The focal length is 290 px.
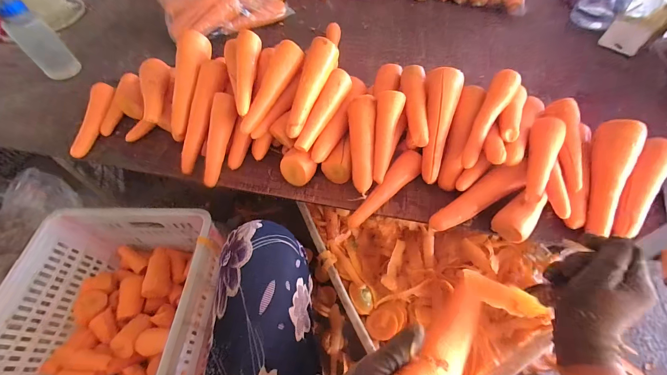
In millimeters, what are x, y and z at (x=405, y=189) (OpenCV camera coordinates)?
(132, 3, 528)

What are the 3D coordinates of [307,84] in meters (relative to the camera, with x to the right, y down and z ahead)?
(-0.044, -0.176, 0.494)

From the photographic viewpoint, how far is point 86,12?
36.81 inches

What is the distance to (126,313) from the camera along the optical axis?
0.621 meters

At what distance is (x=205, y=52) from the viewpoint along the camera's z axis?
1.924ft

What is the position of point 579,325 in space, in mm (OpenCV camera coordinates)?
(259, 145, 303)

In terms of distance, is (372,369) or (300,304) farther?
(300,304)

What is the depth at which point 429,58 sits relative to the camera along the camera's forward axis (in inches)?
29.08

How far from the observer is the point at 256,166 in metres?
0.561

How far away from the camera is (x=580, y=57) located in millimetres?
733

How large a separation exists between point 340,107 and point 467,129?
227 millimetres

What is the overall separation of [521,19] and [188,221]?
105.1cm

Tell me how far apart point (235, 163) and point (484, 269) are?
504 mm

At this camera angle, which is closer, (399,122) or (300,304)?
(300,304)

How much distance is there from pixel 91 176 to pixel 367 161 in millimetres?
789

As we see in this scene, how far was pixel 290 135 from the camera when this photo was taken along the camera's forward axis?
1.612ft

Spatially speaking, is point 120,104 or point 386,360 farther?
point 120,104

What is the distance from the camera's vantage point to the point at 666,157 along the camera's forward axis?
48.3cm

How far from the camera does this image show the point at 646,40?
691mm

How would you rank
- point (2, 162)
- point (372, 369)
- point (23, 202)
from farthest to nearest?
point (2, 162), point (23, 202), point (372, 369)

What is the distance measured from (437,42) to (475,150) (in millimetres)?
448

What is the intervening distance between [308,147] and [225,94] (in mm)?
198

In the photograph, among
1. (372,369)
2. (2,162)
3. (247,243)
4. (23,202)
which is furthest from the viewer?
(2,162)
